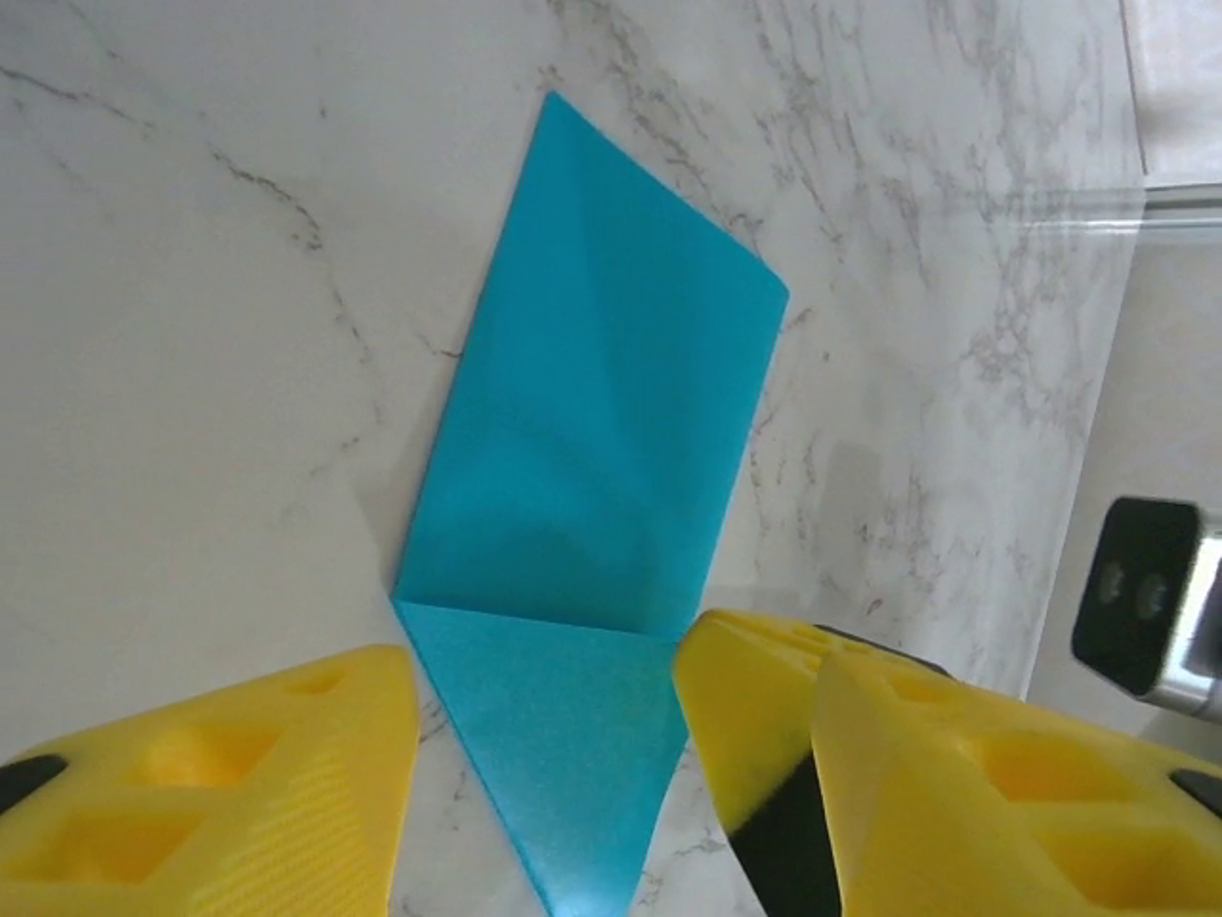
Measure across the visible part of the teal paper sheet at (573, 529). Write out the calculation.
Physical size: about 14.5 cm
Opposite edges: (500, 816), (662, 185)
Size in pixels = sqrt((662 - 500)^2 + (816 - 185)^2) = 651 px
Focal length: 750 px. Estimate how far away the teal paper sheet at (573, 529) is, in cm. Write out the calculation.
Distance from the camera = focal length * physical size / size in pixels = 750 * 14.5 / 651 = 16.7 cm
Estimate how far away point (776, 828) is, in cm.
13.5
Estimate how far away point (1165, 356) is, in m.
0.657
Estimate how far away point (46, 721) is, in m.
0.097
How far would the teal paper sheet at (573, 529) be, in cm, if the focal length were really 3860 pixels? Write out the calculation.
Distance from the camera = focal length * physical size / size in pixels = 3860 * 14.5 / 651 = 86.0 cm
